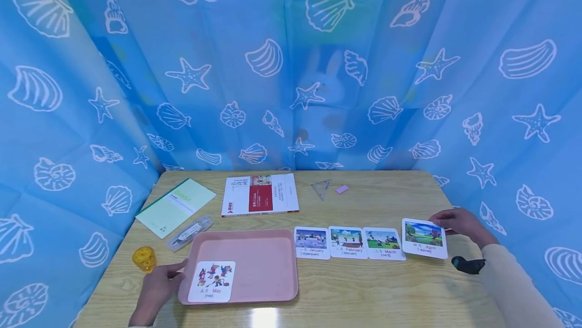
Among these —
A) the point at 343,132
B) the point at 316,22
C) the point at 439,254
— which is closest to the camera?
the point at 316,22

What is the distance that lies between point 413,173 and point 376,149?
0.720 feet

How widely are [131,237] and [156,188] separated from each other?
0.189 metres

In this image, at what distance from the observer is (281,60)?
0.525m

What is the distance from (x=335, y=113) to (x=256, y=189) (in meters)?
0.368

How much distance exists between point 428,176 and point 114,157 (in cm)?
102.1

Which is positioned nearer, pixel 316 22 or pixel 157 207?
pixel 316 22

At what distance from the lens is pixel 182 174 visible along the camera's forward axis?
83.8 cm

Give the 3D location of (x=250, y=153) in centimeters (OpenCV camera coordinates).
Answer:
(-12.2, -4.2, 76.7)

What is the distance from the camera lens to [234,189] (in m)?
0.756

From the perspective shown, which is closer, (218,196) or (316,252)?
(316,252)

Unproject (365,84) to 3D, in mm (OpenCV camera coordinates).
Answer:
(201, -225, 568)

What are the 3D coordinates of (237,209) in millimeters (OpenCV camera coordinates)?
(-151, 154, 698)

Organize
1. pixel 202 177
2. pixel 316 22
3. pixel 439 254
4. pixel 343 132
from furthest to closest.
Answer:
1. pixel 202 177
2. pixel 343 132
3. pixel 439 254
4. pixel 316 22

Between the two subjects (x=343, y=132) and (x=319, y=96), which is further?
(x=343, y=132)

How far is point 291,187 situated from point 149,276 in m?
0.458

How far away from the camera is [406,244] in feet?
1.943

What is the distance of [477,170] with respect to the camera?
2.276ft

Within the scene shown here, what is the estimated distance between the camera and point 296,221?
2.232 feet

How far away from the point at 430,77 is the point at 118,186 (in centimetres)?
91.4

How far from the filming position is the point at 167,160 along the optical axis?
827 millimetres

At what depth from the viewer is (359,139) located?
725mm

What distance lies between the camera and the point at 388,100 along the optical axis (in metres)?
0.619
